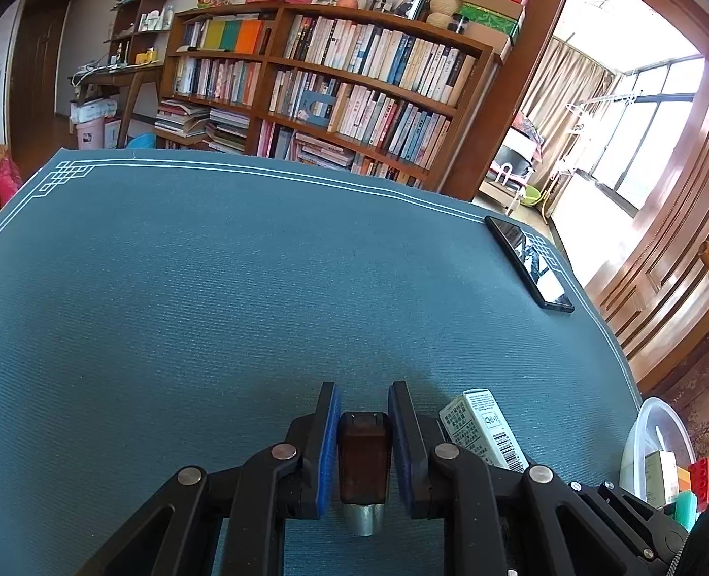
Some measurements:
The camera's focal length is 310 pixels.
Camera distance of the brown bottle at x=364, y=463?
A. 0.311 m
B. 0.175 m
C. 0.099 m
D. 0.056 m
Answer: C. 0.099 m
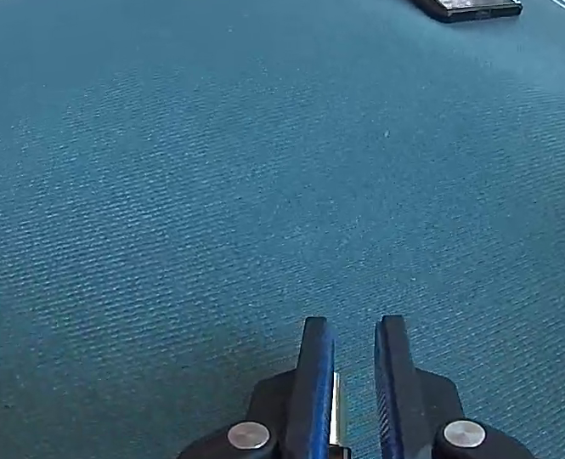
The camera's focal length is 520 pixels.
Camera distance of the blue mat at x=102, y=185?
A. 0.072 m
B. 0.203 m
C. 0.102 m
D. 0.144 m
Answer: B. 0.203 m
